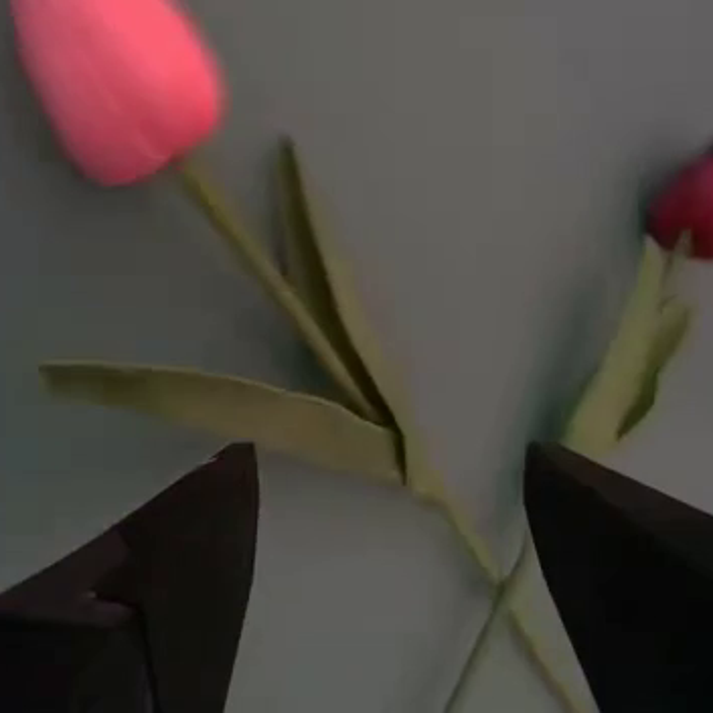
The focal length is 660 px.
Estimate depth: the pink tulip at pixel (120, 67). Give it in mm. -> About 106 mm from the camera.
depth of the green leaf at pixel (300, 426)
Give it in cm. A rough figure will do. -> Its depth is about 14 cm.
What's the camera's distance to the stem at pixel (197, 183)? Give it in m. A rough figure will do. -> Close to 0.13 m.
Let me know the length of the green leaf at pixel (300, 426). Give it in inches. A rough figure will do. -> close to 3 in
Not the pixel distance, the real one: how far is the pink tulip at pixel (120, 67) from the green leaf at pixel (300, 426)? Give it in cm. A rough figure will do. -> roughly 7 cm
